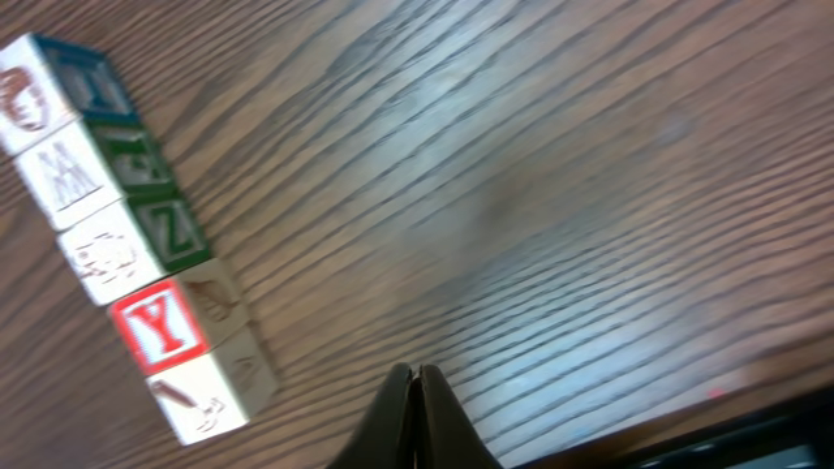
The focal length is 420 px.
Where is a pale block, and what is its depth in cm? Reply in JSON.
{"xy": [213, 391], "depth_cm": 15.3}
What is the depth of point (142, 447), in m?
0.20
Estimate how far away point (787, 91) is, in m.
0.14
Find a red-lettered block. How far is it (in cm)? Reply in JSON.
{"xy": [184, 313], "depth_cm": 14.9}
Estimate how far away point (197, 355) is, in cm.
15.1
